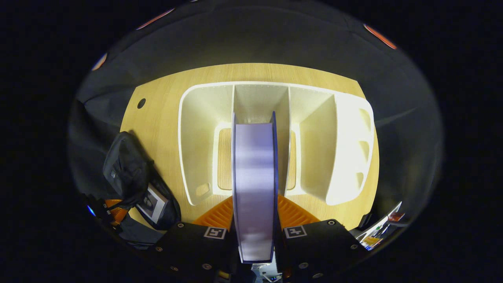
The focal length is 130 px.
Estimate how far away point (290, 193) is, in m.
0.31
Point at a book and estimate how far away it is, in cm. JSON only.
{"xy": [255, 184], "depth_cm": 10.0}
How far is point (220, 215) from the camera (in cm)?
9.4
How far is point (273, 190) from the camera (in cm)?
9.9
